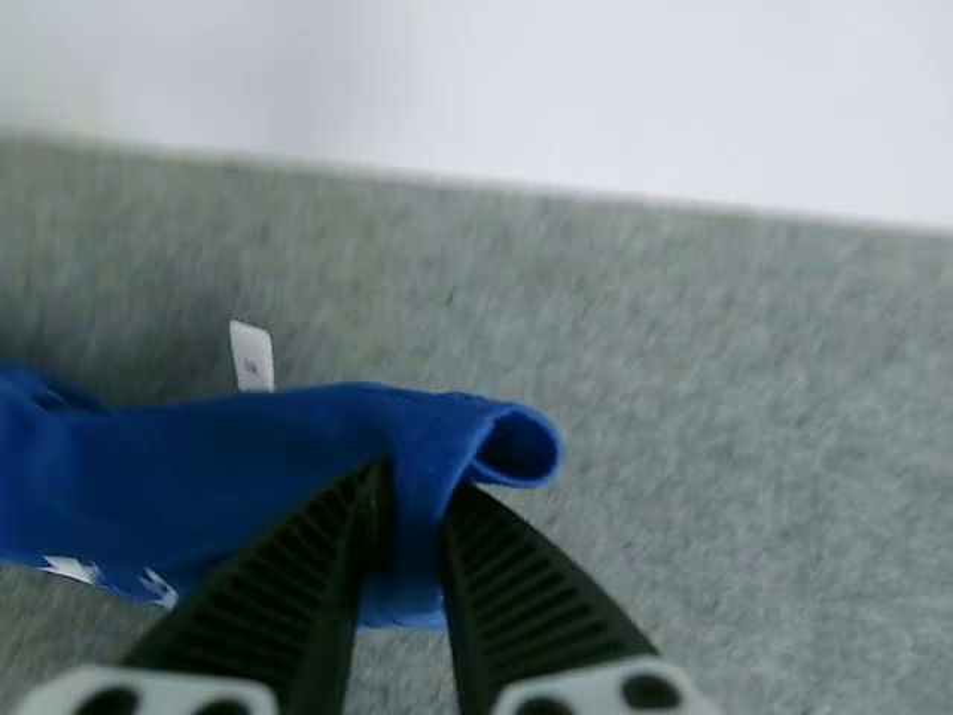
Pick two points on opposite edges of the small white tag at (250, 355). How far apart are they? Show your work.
Real span ≈ 2.3 cm
Edges: (232, 357), (272, 354)
Span in the image = √((272 - 232)² + (357 - 354)²) = 40 px
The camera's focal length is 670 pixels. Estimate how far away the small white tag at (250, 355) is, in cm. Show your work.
Distance = focal length · real span / span in the image = 670 · 2.3 / 40 = 38.5 cm
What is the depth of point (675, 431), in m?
0.359
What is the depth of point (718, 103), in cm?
37.2
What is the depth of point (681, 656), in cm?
31.3
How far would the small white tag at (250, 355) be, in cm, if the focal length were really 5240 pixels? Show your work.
Distance = focal length · real span / span in the image = 5240 · 2.3 / 40 = 301.3 cm
